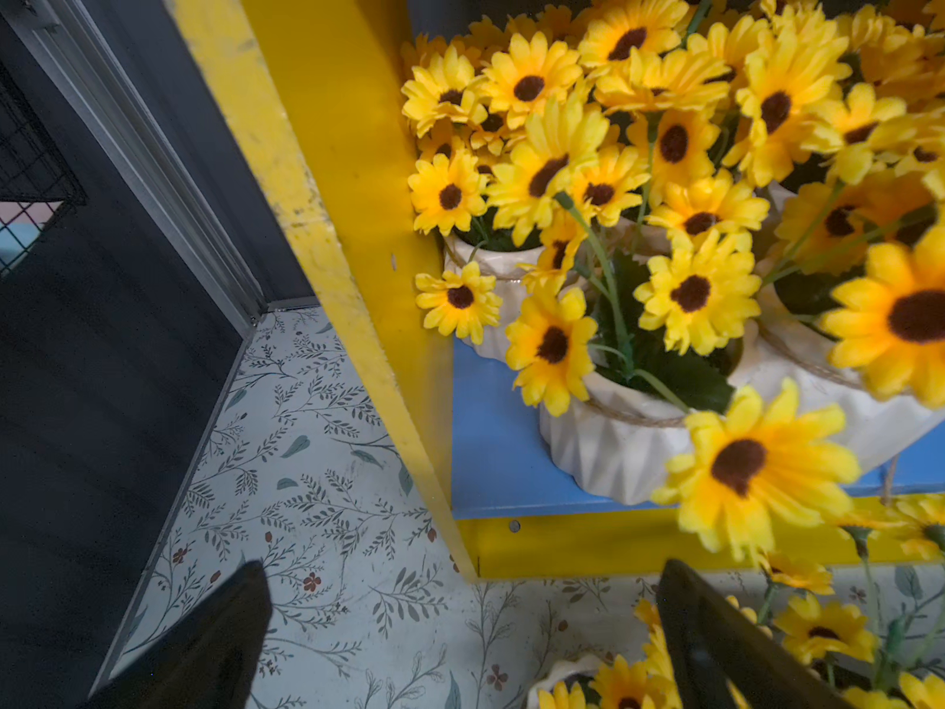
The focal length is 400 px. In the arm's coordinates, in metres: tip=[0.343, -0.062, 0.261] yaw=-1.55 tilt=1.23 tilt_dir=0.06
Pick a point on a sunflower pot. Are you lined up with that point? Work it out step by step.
Sunflower pot: pixel (498, 262)
Going straight down, the gripper lands at: (507, 692)
Offset right in the image ≈ 0.017 m, after correcting for the viewing angle (in raw pixels, the point is left of the landing spot)
Offset up in the image ≈ 0.154 m
Image right, in the arm's axes = (cos(yaw), sin(yaw)) = (cos(-1.55), sin(-1.55)) = (0.021, -1.000)
Image up, in the arm's axes = (-sin(yaw), cos(yaw)) = (1.000, 0.021)
Move = offset right × image right + offset up × image up = 0.017 × (0.021, -1.000) + 0.154 × (1.000, 0.021) = (0.154, -0.014) m
Goal = tip + move = (0.343, -0.062) + (0.154, -0.014) = (0.497, -0.076) m
Distance to move = √(0.154² + (-0.014)²) = 0.155 m
Lined up (within 0.02 m)? 0.155 ≥ 0.02, so no
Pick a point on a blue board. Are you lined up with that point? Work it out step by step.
Blue board: pixel (510, 481)
Going straight down, the gripper lands at: (507, 692)
Offset right in the image ≈ 0.014 m
Offset up in the image ≈ 0.074 m
Image right, in the arm's axes = (cos(yaw), sin(yaw)) = (cos(-1.55), sin(-1.55)) = (0.021, -1.000)
Image up, in the arm's axes = (-sin(yaw), cos(yaw)) = (1.000, 0.021)
Move = offset right × image right + offset up × image up = 0.014 × (0.021, -1.000) + 0.074 × (1.000, 0.021) = (0.074, -0.012) m
Goal = tip + move = (0.343, -0.062) + (0.074, -0.012) = (0.417, -0.074) m
Distance to move = √(0.074² + (-0.012)²) = 0.075 m
Lined up (within 0.02 m)? 0.075 ≥ 0.02, so no
